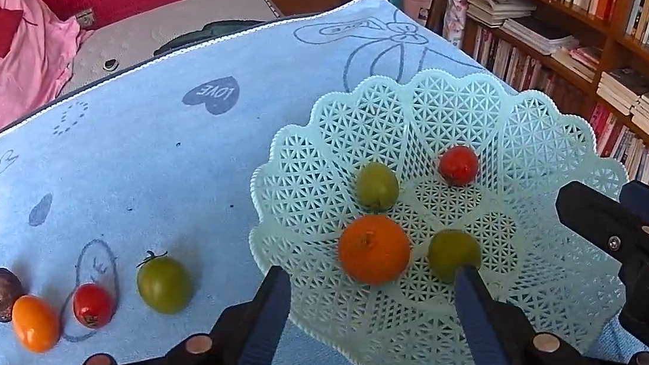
If someone pokes the right side of the green tomato seen at (163, 284) from the camera's perspective, does it slide closer or farther with respect to the orange seen at (374, 243)? Return JSON.
Answer:
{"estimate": "farther"}
If the red tomato seen at (91, 302) and the orange seen at (374, 243) traded places, would the red tomato seen at (91, 302) end up to the left or right of the orange seen at (374, 243)? Return JSON.
Answer:
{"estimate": "right"}
After spinning the image half a turn, is the red tomato seen at (91, 302) on the left-hand side? Return JSON.
Answer:
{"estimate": "no"}
